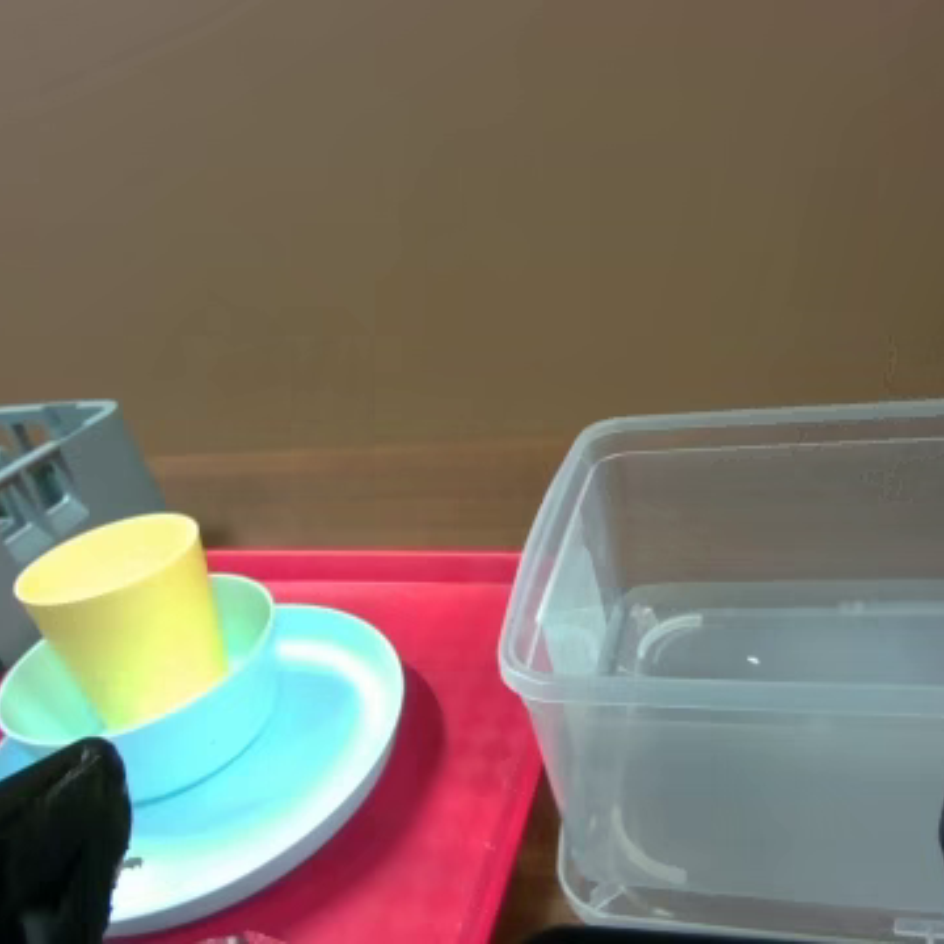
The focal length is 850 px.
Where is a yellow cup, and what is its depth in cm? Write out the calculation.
Location: (114, 591)
Edge pixels: (60, 654), (208, 580)
Size in pixels = √((208 − 60)² + (654 − 580)²) = 165 px
Physical size ≈ 6.4 cm
Depth = focal length × physical size / size in pixels = 850 × 6.4 / 165 = 33.0 cm
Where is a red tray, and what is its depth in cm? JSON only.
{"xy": [405, 877], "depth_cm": 30.2}
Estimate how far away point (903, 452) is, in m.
0.352
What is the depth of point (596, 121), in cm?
53.2
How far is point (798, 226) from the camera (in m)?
0.535
